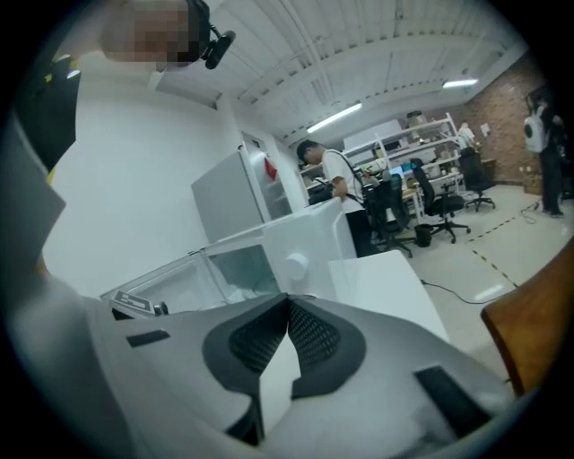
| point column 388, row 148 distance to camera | 2.91 metres |
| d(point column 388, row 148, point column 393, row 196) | 2.87 metres |
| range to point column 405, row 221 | 1.34 metres |
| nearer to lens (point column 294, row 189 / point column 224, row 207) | point column 224, row 207 |
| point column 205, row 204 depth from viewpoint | 0.86 metres |
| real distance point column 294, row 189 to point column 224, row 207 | 2.22 metres |
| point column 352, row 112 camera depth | 2.59 metres |
